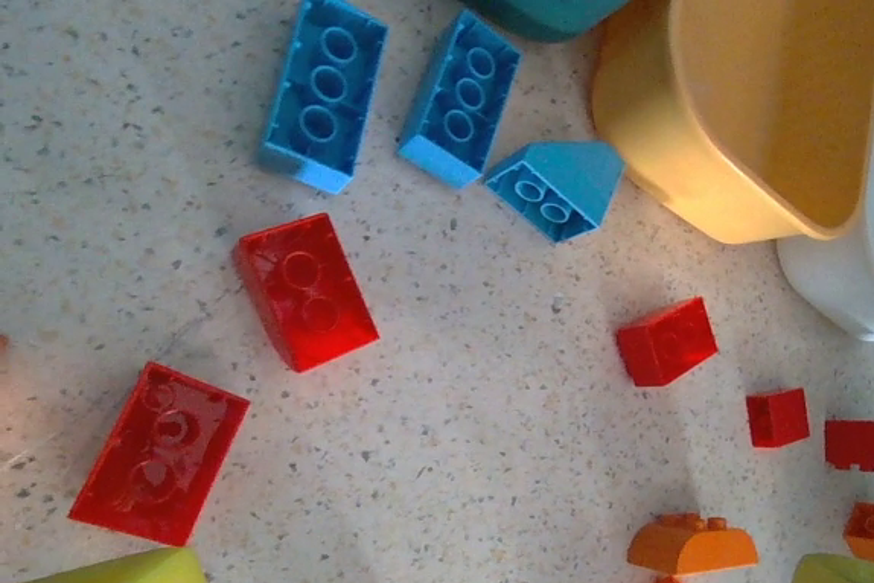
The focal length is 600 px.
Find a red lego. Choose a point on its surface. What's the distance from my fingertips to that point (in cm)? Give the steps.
Where the fingertips would meet: pixel (495, 582), depth: about 9.3 cm
Red lego: pixel (154, 472), depth: about 17.4 cm
Ahead = object depth - fingertip depth = 17.4 - 9.3 = 8.1 cm
Right of the fingertips: about -9.9 cm
Down from the fingertips: about -0.2 cm
Total distance = sqrt(ahead^2 + right^2 + down^2) = sqrt(8.1^2 + (-9.9)^2 + (-0.2)^2) = 12.8 cm
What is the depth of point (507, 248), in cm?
27.2
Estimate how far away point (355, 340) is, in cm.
20.7
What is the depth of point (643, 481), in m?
0.308
